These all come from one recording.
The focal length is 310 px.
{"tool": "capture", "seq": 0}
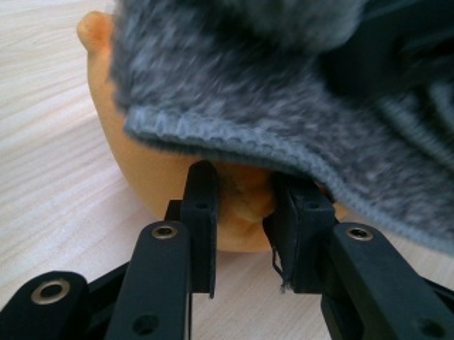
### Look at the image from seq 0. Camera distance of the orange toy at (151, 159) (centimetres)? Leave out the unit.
11

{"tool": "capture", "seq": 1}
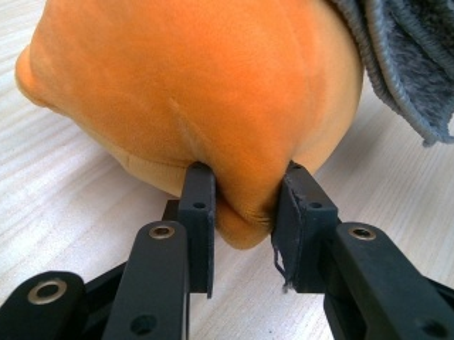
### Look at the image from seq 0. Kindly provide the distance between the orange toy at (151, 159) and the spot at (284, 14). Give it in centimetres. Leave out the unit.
6

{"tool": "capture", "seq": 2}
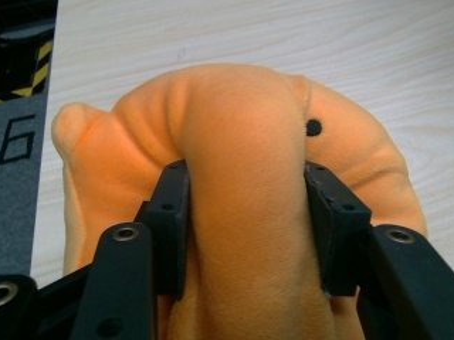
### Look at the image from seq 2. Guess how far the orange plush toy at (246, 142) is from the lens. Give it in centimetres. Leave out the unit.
9

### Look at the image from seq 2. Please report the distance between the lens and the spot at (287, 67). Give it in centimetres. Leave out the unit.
24

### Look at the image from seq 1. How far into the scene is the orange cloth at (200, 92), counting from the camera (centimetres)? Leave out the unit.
9

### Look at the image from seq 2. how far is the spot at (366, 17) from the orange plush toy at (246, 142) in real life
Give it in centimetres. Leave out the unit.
25

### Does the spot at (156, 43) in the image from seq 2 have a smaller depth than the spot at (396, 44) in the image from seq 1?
nope

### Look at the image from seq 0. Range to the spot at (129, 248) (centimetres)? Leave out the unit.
16

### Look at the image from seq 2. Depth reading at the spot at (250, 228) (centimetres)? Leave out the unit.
8

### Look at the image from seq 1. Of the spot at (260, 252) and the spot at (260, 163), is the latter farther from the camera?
nope

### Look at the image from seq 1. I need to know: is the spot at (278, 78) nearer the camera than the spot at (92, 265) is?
yep

